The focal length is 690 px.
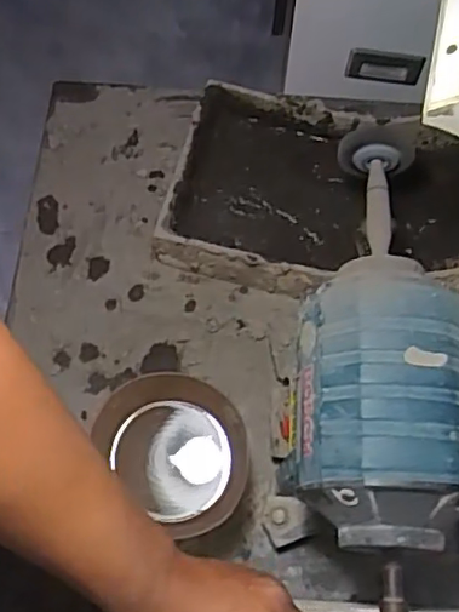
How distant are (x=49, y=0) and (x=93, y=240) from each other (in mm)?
1254

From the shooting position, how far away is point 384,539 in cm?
45.9

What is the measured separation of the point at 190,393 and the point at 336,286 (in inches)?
6.05

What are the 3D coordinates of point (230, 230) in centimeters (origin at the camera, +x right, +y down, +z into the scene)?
(0.1, -7.6, 69.9)

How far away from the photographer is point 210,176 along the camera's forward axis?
0.704 meters

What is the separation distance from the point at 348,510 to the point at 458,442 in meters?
0.085

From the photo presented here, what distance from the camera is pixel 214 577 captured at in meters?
0.467

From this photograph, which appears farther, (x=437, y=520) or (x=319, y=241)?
(x=319, y=241)

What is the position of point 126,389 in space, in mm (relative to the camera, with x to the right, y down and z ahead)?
(-82, 66, 571)

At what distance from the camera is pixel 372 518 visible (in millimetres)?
462

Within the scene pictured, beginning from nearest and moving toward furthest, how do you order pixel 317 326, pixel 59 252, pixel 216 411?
pixel 317 326
pixel 216 411
pixel 59 252

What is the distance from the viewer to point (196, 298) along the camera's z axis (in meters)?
0.682

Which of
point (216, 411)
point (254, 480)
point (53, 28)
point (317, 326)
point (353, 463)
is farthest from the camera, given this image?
point (53, 28)

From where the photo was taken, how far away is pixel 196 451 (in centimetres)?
112.6

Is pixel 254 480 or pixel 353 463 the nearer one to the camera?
pixel 353 463

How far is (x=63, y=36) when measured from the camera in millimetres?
1673

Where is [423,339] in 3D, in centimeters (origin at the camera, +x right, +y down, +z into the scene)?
(13.3, 2.3, 47.4)

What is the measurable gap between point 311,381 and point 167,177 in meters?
0.317

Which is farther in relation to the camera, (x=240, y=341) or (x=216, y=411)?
(x=240, y=341)

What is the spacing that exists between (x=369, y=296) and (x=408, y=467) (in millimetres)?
118

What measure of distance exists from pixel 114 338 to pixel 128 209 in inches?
5.50

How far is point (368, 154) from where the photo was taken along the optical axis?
59.6 cm

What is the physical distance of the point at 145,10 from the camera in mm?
1656
